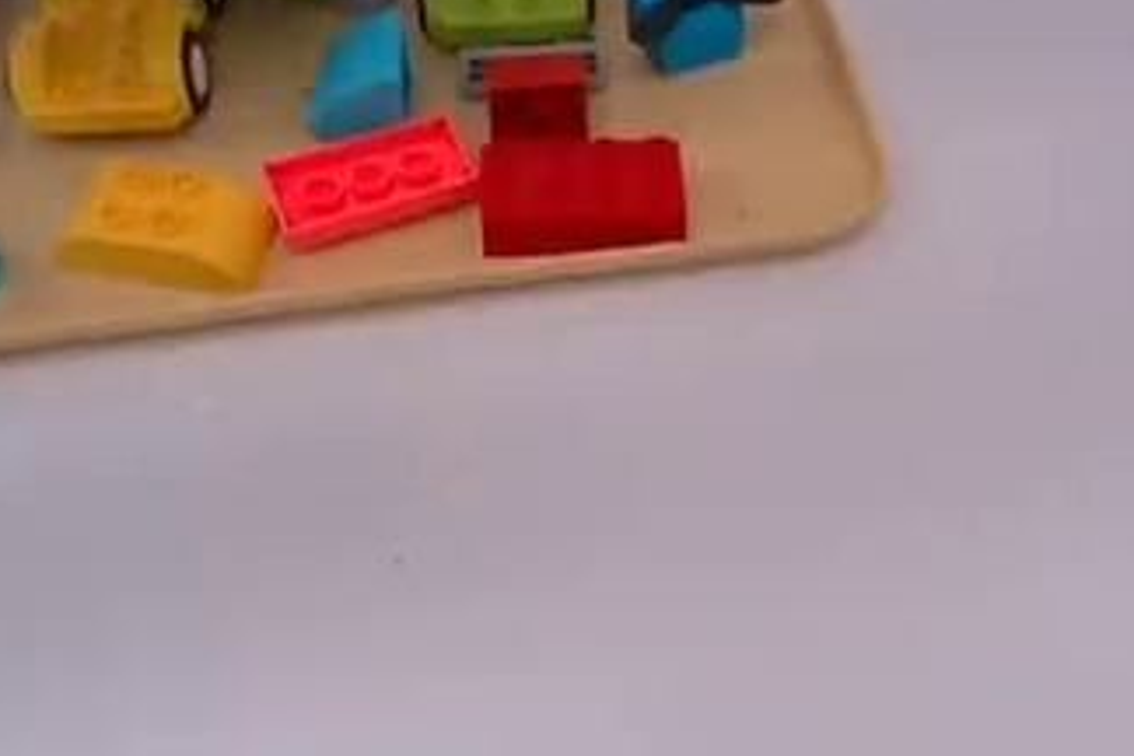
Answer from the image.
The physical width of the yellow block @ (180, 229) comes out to 3.7cm.
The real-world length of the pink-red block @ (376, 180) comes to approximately 6.4cm.
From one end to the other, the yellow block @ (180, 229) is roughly 5.7cm.
